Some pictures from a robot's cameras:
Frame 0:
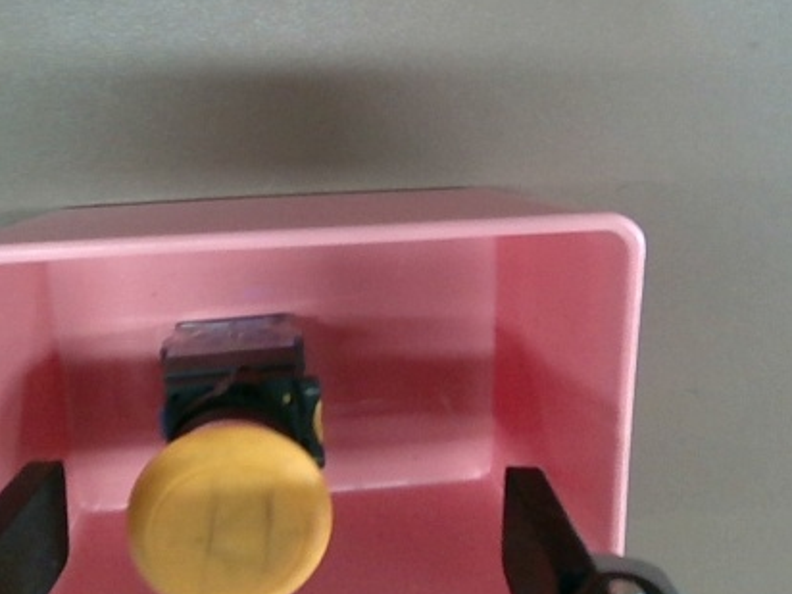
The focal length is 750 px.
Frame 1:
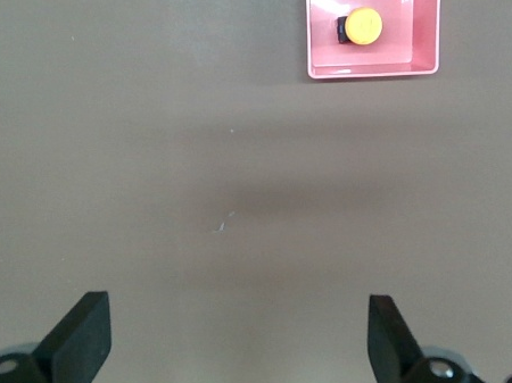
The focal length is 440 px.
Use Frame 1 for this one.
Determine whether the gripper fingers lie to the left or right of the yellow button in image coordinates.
left
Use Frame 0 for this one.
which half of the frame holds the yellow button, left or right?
left
